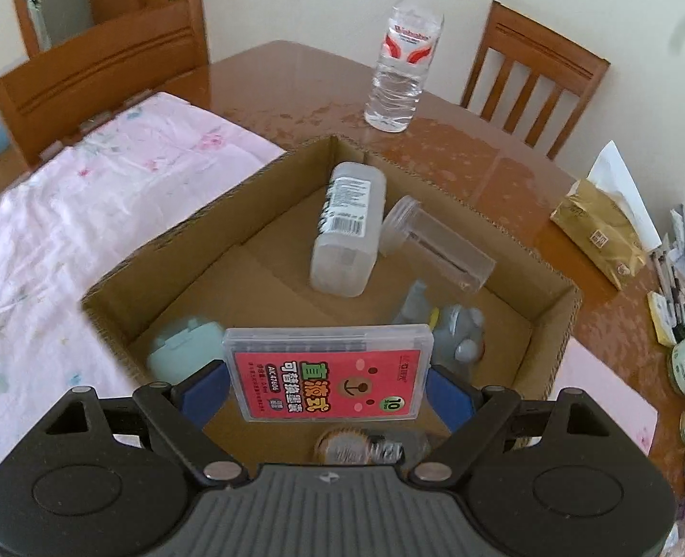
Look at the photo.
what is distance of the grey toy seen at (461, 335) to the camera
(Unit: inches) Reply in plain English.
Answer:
The depth is 8.7 inches.
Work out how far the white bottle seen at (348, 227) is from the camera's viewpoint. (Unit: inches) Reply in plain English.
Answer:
8.9 inches, roughly.
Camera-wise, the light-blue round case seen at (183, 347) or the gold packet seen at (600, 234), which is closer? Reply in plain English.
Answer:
Looks like the light-blue round case.
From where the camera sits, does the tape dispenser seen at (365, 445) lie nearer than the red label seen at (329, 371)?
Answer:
No.
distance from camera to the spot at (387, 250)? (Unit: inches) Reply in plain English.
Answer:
Depth: 11.4 inches.
